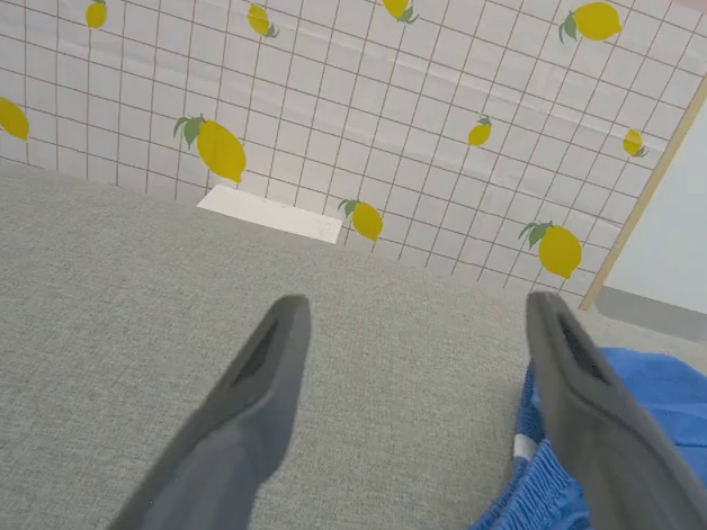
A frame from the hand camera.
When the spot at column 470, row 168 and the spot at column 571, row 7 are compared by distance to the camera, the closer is the spot at column 571, row 7.
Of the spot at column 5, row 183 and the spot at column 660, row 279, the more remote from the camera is the spot at column 660, row 279.
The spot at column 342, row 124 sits 865 mm from the camera.
